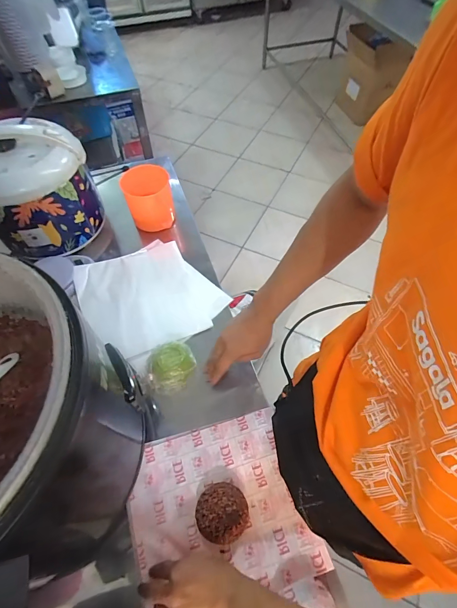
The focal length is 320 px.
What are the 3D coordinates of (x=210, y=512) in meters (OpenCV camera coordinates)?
(-0.027, 0.308, 0.476)

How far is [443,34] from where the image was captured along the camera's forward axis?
220mm

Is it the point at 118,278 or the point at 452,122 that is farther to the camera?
the point at 118,278

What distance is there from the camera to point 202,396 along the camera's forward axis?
24.68 inches

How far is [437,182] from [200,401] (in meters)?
0.52

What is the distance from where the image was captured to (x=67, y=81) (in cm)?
127.7

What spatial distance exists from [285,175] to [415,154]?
220.5 centimetres

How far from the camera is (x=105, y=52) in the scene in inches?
57.31

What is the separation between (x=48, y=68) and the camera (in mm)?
1232

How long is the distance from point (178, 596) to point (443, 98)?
0.56 metres

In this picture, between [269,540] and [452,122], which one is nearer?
[452,122]

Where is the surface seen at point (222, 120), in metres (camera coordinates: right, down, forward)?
(-0.047, -1.439, 2.562)

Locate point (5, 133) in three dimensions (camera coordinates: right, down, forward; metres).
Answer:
(-0.446, -0.341, 0.657)

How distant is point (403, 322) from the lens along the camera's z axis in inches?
11.23

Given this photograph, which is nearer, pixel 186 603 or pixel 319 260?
pixel 186 603

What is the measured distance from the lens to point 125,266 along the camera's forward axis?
0.78 m

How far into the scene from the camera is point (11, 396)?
498mm

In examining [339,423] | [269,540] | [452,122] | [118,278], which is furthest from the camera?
[118,278]

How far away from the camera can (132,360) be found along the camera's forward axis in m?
0.67

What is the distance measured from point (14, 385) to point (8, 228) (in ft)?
1.17

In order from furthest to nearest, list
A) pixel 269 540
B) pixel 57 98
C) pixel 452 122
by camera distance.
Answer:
pixel 57 98
pixel 269 540
pixel 452 122

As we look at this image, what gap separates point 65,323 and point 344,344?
32.6 cm

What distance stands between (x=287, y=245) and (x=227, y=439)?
1545 mm
